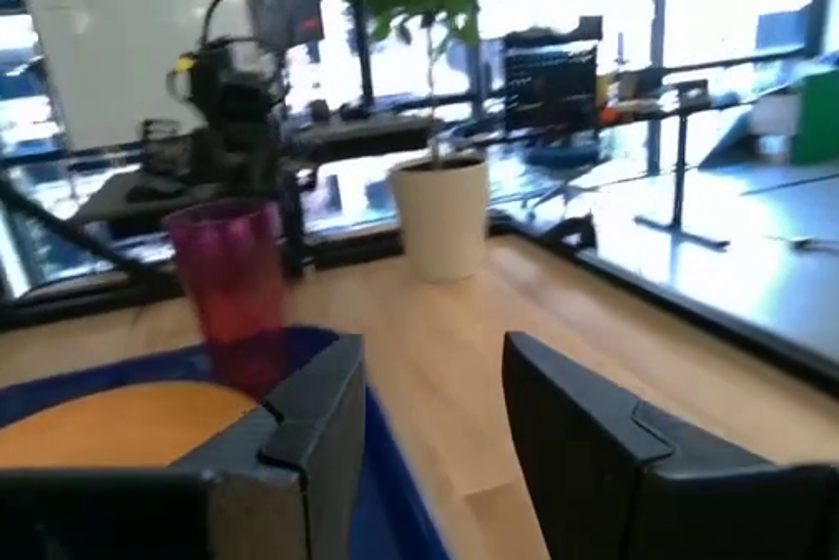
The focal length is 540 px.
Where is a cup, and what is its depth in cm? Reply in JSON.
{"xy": [221, 233], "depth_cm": 41.8}
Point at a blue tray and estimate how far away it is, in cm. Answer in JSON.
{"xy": [396, 534], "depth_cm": 31.3}
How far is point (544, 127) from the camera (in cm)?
245.1
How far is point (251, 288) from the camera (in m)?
0.444
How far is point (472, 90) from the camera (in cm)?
277.9
